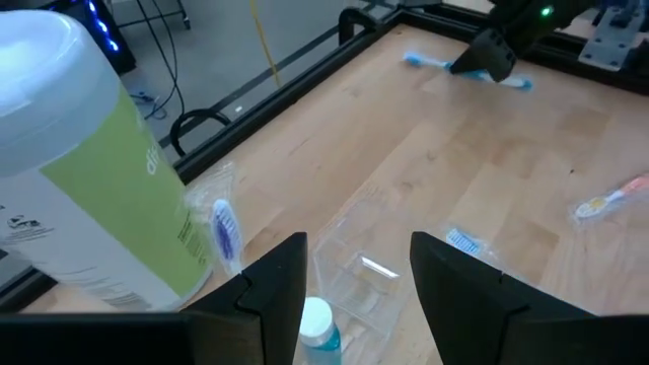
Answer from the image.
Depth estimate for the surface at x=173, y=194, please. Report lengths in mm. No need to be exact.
233 millimetres
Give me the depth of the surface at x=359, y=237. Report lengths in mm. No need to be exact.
319 millimetres
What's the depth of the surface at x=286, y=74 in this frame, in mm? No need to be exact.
2069 millimetres
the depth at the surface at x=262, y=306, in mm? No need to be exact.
61 millimetres
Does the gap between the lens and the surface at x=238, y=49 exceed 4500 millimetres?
Nope
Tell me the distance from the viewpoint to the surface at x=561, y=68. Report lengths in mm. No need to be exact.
466 millimetres
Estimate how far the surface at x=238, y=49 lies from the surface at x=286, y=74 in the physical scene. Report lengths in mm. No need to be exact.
498 millimetres
